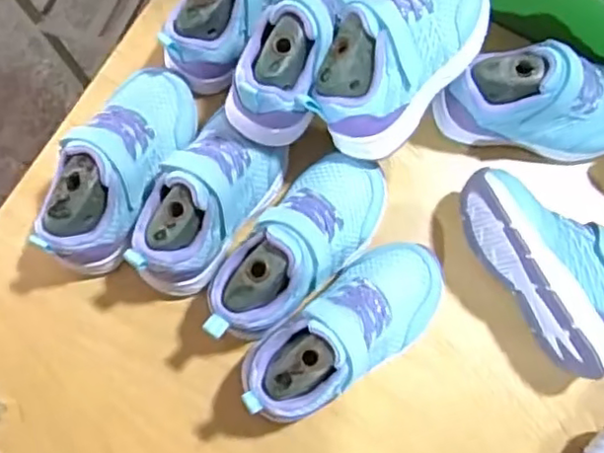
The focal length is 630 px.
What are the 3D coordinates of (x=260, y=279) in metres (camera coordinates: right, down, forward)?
(-0.026, 0.033, 0.391)

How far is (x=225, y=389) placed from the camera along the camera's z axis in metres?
0.447

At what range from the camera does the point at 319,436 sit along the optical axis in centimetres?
43.9

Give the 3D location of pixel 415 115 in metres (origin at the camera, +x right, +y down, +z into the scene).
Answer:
(0.077, -0.075, 0.421)

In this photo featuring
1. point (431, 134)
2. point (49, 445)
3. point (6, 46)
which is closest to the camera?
point (49, 445)

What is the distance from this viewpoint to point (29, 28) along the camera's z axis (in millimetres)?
1335

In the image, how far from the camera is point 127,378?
0.450 meters

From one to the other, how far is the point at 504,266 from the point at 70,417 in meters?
0.320

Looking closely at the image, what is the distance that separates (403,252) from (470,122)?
110 millimetres

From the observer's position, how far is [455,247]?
470mm

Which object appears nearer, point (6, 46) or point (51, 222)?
point (51, 222)

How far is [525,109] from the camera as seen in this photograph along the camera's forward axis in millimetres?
432

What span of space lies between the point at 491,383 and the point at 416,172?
165mm

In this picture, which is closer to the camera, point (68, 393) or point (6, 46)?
point (68, 393)

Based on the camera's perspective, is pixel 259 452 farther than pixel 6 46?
No

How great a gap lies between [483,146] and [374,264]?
0.139 m

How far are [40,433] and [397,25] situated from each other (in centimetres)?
36.6

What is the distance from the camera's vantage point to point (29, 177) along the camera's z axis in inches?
18.88

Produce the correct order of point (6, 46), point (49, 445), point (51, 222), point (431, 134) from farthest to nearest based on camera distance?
point (6, 46), point (431, 134), point (49, 445), point (51, 222)

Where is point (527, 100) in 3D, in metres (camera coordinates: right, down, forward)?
(0.156, -0.087, 0.429)

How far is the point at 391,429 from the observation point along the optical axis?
44.1 centimetres

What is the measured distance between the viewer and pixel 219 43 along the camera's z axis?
0.446 m

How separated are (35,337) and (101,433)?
84mm
